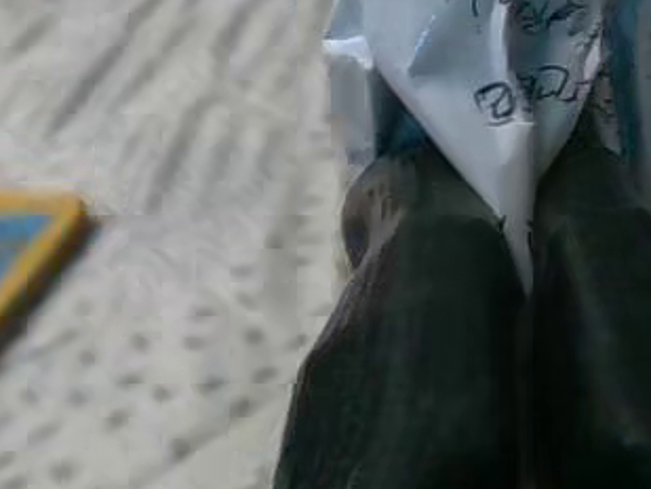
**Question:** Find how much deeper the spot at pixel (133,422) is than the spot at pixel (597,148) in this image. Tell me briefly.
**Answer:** I'd say 19.8cm.

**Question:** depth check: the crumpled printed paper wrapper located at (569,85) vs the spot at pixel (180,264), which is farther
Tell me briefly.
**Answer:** The spot at pixel (180,264) is the farther one.

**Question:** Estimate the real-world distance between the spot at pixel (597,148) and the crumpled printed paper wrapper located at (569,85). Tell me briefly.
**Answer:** I'd say 0.7cm.

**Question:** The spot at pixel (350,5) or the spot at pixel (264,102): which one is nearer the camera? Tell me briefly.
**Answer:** The nearer one is the spot at pixel (350,5).

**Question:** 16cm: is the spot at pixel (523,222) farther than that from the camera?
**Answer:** no

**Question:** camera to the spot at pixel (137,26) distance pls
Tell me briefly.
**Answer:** It's 54.4cm away.

